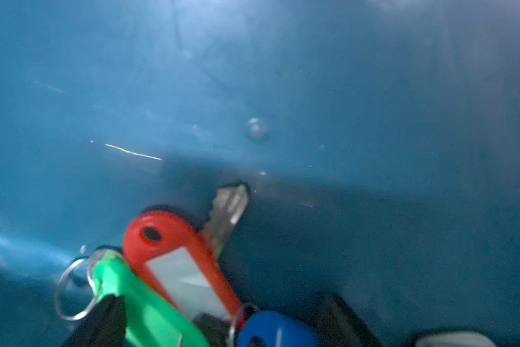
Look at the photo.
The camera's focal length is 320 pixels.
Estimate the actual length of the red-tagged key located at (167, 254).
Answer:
41 millimetres.
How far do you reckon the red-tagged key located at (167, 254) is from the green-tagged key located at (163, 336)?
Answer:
24 millimetres.
